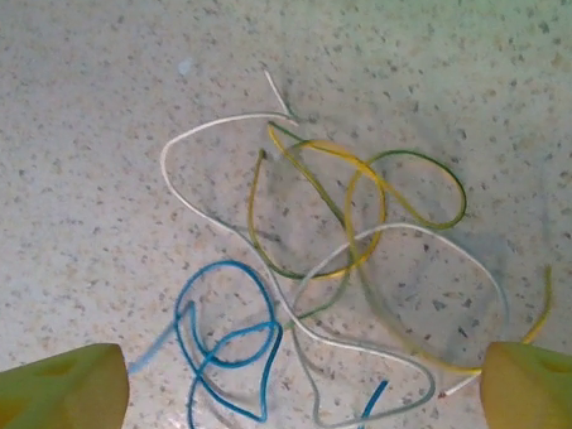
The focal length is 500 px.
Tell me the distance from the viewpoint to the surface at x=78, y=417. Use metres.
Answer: I'd estimate 0.079m.
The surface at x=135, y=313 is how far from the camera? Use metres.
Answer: I'd say 0.229m.
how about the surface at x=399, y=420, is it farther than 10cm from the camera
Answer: yes
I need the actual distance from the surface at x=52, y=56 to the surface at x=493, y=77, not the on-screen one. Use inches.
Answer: It comes to 10.0in.
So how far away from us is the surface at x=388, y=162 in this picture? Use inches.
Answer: About 7.7in.
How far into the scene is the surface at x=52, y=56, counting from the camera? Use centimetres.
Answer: About 29.8cm from the camera.
